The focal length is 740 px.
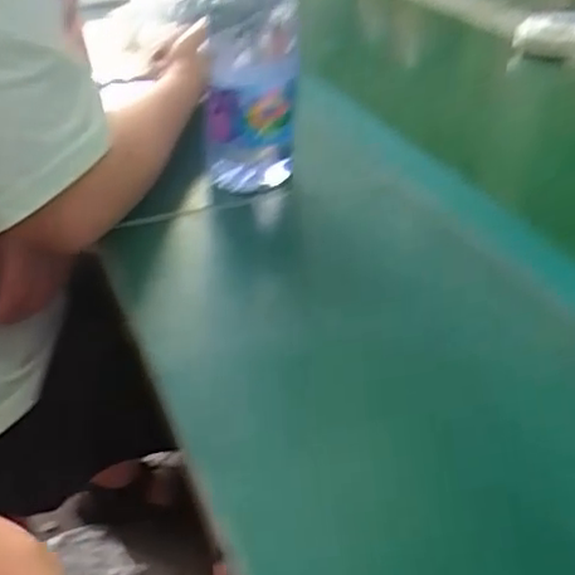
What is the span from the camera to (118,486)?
3.937ft

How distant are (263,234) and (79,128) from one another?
18.6 cm

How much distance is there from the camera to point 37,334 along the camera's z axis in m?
0.63

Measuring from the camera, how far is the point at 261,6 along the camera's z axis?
58.0 centimetres

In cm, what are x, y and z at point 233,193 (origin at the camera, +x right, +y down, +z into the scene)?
(-4.8, -7.5, 62.0)

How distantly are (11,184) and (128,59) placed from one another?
0.53 m

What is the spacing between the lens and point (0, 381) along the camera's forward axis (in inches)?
22.80

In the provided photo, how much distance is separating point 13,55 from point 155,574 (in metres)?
0.91

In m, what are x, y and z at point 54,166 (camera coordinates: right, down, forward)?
(-0.148, -0.076, 0.461)

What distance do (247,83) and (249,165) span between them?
0.06 meters

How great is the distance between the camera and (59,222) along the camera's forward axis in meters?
0.49

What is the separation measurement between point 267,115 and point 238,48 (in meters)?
0.05

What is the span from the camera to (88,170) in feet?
1.57

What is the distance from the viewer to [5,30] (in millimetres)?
432

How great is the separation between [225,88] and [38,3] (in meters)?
0.17

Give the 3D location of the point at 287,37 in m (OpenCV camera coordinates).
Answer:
(-0.005, -0.178, 0.564)

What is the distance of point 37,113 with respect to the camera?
449mm

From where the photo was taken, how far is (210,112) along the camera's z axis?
23.24 inches
